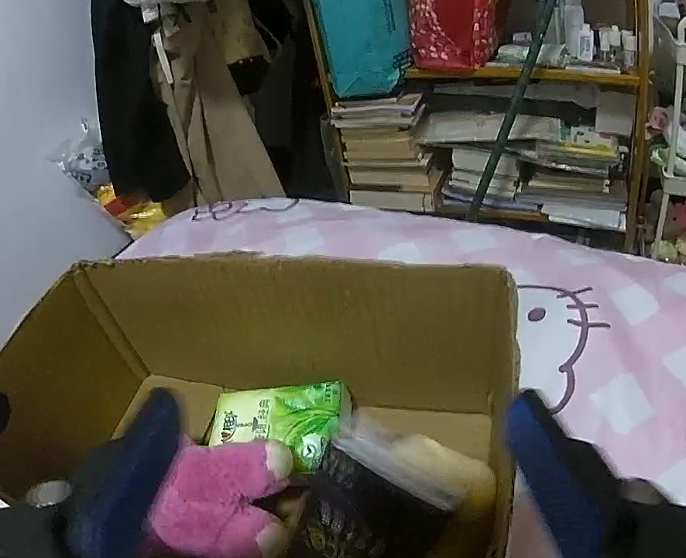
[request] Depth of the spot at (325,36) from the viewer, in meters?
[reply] around 0.890 meters
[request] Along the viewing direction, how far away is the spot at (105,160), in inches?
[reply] around 40.1 inches
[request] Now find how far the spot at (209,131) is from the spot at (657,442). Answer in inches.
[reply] around 41.9 inches
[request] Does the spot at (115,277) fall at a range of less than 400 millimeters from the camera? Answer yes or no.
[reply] yes
